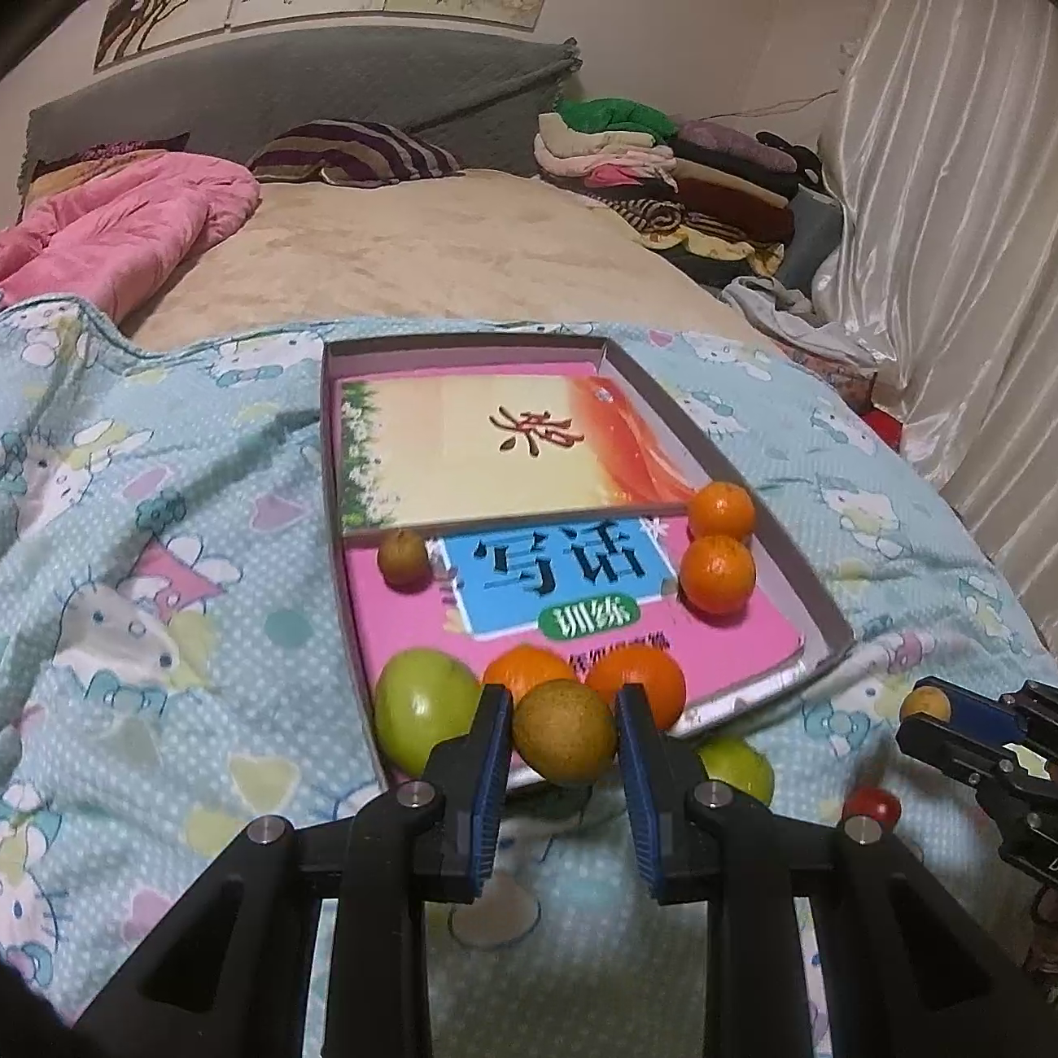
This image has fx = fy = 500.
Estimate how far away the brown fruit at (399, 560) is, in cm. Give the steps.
True size: about 2.3 cm
Opposite edges: (378, 566), (427, 553)
Size in pixels = sqrt((427 - 378)^2 + (566 - 553)^2) = 51 px
Distance from the camera = focal length * true size / size in pixels = 500 * 2.3 / 51 = 22.5 cm
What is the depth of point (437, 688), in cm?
15.5
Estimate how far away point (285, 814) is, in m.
0.14
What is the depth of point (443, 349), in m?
0.34
